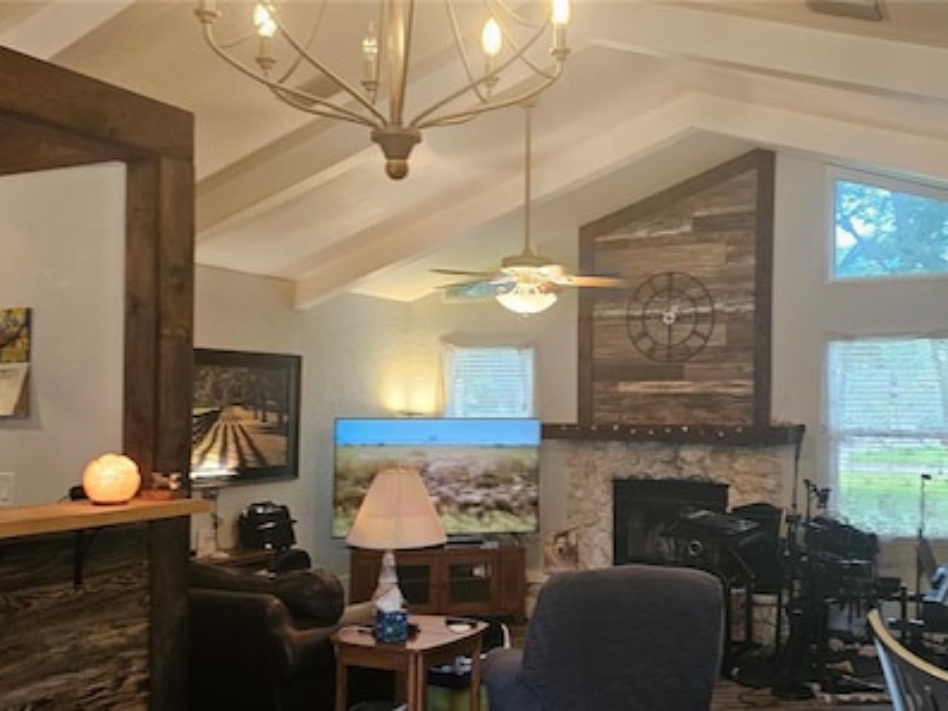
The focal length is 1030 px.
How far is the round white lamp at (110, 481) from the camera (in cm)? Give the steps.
Opposite edges: (81, 478), (141, 478)
True size ≈ 18.5 cm
Size in pixels = 141 - 81 = 60 px
Depth = focal length * true size / size in pixels = 1030 * 18.5 / 60 = 317.6 cm
